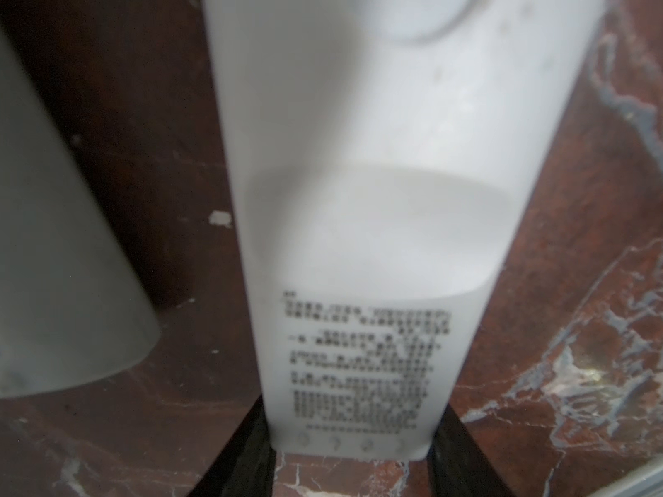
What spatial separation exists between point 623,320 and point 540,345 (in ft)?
0.071

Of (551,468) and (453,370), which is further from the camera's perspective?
(551,468)

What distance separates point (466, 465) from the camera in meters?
0.061

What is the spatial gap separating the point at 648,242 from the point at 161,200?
11.2 centimetres

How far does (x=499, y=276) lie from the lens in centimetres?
6.7

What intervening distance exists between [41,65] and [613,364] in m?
0.155

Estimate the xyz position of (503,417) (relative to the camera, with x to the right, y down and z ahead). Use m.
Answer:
(0.062, 0.057, 0.096)

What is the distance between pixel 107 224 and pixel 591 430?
16.5cm

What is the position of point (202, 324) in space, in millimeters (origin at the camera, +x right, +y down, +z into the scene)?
(-37, 20, 84)

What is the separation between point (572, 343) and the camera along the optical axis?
77 millimetres

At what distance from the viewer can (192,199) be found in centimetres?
6.5

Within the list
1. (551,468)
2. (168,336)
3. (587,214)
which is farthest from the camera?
(551,468)

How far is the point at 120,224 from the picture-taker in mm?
70

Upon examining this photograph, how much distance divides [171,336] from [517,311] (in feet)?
0.327

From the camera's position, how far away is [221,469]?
2.59 inches

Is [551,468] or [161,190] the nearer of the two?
[161,190]

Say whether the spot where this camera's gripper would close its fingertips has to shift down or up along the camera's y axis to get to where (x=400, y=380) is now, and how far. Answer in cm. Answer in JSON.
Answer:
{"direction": "up", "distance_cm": 2.1}

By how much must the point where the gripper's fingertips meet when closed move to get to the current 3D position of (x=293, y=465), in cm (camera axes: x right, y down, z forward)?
(-2.3, 3.7, 2.9)

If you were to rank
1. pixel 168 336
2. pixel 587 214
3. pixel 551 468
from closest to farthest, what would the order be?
pixel 587 214 → pixel 168 336 → pixel 551 468

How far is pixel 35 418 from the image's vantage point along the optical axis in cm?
11.5

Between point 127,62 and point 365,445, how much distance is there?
0.325 ft

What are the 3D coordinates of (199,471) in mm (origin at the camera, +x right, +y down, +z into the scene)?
(-58, 93, 130)

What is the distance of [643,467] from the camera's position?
107mm

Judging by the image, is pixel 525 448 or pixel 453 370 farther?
pixel 525 448

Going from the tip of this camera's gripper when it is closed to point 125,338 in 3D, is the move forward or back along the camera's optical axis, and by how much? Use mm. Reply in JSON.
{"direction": "back", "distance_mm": 26}

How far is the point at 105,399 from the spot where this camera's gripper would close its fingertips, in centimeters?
8.7

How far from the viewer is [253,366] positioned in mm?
92
